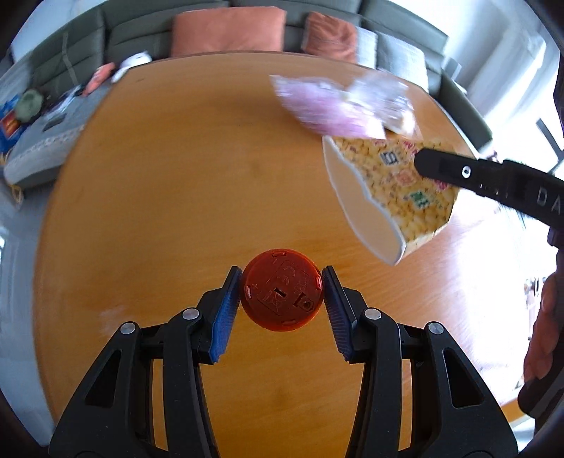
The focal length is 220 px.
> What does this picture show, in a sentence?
It shows black grippers holding a round red object and a patterned packet over a wooden table in a room with a sofa.
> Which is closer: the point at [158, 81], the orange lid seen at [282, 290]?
The orange lid seen at [282, 290].
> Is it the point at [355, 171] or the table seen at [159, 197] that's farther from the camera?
The table seen at [159, 197].
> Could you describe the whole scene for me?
A shiny wooden table fills most of the view, with a dark grey sofa and some cushions behind it. Two black grippers reach in, one with a round red object between its fingers and the other with a patterned yellowish packet. Some crinkled, see-through purple and clear plastic lies near the far end of the table.
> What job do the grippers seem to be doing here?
They seem to be handling or sorting small items over the table.
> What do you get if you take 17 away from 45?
It's 28.
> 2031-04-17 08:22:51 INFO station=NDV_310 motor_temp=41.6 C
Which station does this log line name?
The station is NDV_310.
